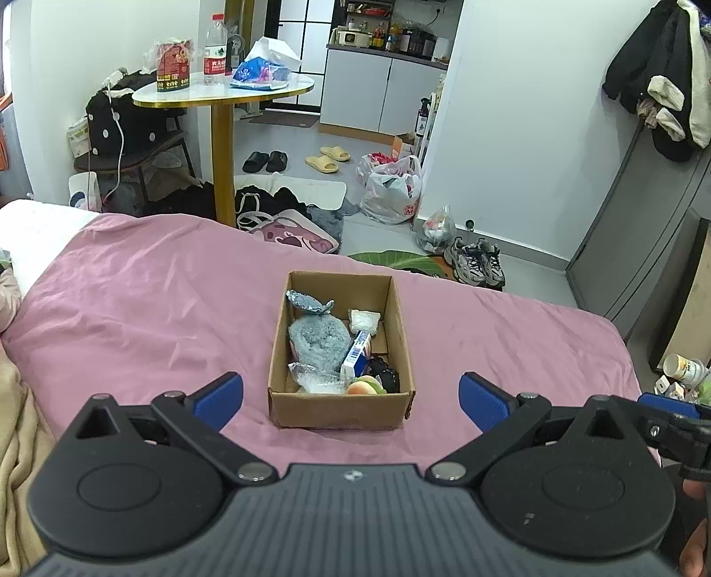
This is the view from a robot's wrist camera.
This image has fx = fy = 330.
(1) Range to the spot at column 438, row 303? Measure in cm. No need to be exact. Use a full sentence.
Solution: The spot at column 438, row 303 lies at roughly 58 cm from the camera.
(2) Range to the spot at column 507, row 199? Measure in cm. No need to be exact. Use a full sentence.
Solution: The spot at column 507, row 199 lies at roughly 140 cm from the camera.
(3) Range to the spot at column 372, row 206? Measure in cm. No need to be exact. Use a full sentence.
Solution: The spot at column 372, row 206 lies at roughly 155 cm from the camera.
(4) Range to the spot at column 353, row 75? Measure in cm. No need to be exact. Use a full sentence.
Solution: The spot at column 353, row 75 lies at roughly 208 cm from the camera.
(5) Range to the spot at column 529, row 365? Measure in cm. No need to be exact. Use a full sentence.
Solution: The spot at column 529, row 365 lies at roughly 50 cm from the camera.
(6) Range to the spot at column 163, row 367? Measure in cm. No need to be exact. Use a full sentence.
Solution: The spot at column 163, row 367 lies at roughly 41 cm from the camera.
